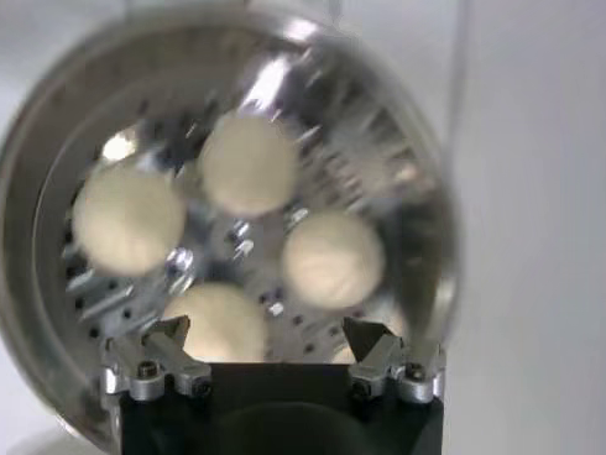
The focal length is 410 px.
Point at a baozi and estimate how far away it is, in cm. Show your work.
Position in the image: (250, 163)
Edge pixels: (244, 217), (252, 113)
Span in the image = √((252 − 244)² + (217 − 113)²) = 104 px
Real span ≈ 7.7 cm
Distance from the camera = focal length × real span ÷ span in the image = 410 × 7.7 ÷ 104 = 30.4 cm
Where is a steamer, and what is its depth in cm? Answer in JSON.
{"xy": [21, 221], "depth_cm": 24.9}
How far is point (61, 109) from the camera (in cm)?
25.6
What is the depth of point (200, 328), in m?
0.278
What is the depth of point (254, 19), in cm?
27.6
